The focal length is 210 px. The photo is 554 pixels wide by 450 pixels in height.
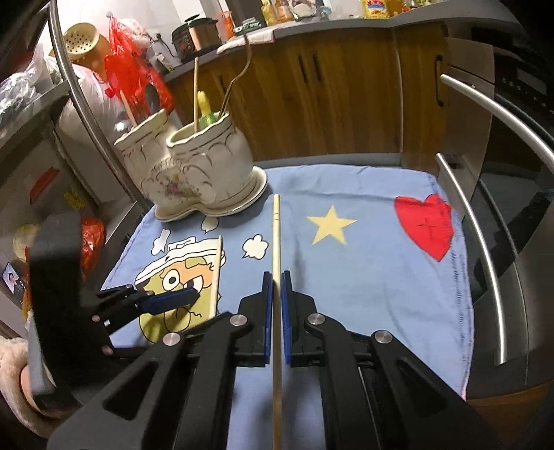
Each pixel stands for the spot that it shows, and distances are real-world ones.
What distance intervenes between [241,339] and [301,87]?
1025 millimetres

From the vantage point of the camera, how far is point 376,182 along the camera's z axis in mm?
236

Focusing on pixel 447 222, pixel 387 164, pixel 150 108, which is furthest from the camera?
pixel 387 164

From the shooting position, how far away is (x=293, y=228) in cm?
22.6

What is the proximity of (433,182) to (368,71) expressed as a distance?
79.7cm

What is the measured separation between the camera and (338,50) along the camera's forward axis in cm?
63.8

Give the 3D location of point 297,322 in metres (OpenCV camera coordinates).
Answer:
(0.009, 0.036, 0.076)

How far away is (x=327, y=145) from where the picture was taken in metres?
1.032

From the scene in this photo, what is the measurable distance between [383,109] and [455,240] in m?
0.911

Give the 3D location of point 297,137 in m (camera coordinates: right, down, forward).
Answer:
(0.123, -0.468, 1.041)

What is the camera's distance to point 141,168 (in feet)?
0.705

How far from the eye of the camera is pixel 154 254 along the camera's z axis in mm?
265

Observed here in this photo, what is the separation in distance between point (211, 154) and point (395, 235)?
0.199m

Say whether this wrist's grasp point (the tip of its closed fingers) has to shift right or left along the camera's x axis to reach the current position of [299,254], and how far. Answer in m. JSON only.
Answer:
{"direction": "right", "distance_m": 0.023}

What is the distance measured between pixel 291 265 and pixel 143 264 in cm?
20.9

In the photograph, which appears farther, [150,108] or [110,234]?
[110,234]

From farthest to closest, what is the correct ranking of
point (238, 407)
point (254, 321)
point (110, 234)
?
1. point (110, 234)
2. point (238, 407)
3. point (254, 321)

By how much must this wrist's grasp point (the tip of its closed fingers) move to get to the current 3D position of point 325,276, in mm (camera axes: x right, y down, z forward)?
(43, 6, 48)

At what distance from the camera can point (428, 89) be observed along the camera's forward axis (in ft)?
1.343

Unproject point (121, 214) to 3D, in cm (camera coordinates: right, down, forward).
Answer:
(-44.4, -3.7, 50.3)

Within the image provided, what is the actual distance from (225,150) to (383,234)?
17.9 centimetres

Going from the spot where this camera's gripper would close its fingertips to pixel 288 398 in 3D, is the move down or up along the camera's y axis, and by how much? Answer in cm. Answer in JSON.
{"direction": "down", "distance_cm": 8.6}

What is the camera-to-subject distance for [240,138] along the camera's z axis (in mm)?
220

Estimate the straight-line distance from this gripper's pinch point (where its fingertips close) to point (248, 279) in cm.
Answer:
7.7

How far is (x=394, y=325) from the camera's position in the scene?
0.129 m

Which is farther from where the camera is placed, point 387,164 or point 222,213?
point 387,164

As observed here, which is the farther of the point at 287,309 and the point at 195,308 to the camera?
the point at 195,308
